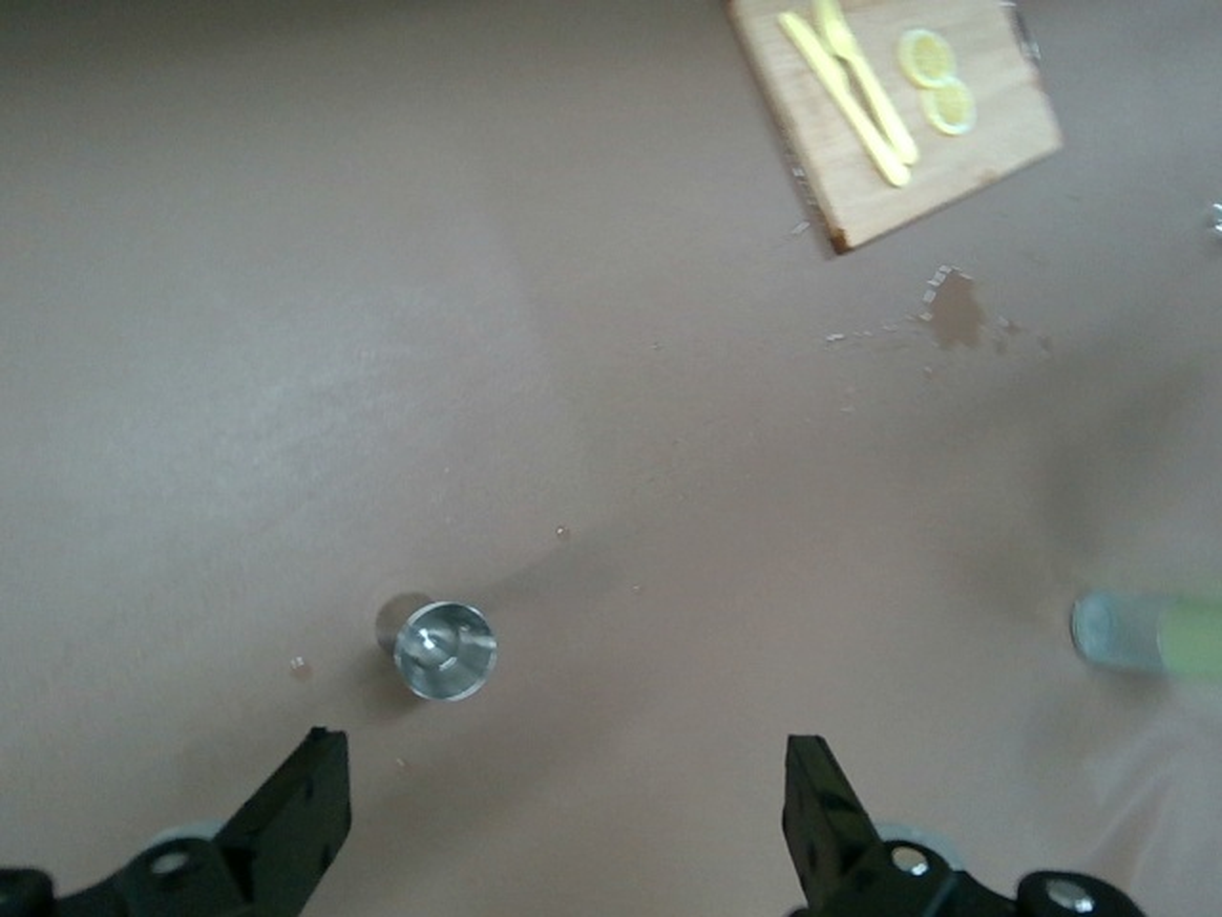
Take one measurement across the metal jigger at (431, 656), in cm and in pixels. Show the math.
Physical span ≈ 4.8 cm
Endpoints: (422, 695), (445, 602)
Span in the image = sqrt((445 - 422)^2 + (695 - 602)^2) = 96 px
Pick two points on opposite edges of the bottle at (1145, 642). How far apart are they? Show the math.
Physical span ≈ 7.0 cm
Endpoints: (1144, 671), (1149, 594)
Span in the image = sqrt((1149 - 1144)^2 + (671 - 594)^2) = 77 px
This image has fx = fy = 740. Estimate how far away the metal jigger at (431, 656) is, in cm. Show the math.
Distance = focal length * physical span / span in the image = 740 * 4.8 / 96 = 37.0 cm
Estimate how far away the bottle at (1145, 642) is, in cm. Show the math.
Distance = focal length * physical span / span in the image = 740 * 7.0 / 77 = 67.3 cm
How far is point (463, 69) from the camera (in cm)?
50.9
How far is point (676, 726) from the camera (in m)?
0.537
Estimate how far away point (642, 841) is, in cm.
51.9
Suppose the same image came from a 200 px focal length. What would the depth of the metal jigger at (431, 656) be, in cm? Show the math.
Distance = focal length * physical span / span in the image = 200 * 4.8 / 96 = 10.0 cm
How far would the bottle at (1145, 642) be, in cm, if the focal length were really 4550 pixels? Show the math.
Distance = focal length * physical span / span in the image = 4550 * 7.0 / 77 = 413.6 cm
